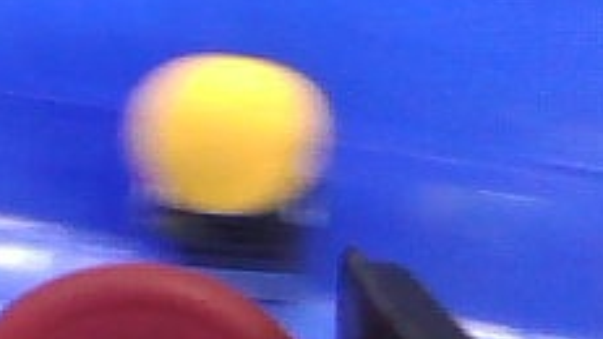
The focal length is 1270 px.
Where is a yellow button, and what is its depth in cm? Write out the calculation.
Pixel: (231, 129)
Edge pixels: (228, 56), (228, 212)
Apparent size = 212 - 56 = 156 px
Actual size ~ 3.4 cm
Distance = focal length * actual size / apparent size = 1270 * 3.4 / 156 = 27.7 cm
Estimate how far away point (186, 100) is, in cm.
27.4
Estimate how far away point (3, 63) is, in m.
0.35
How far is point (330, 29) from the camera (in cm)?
29.2
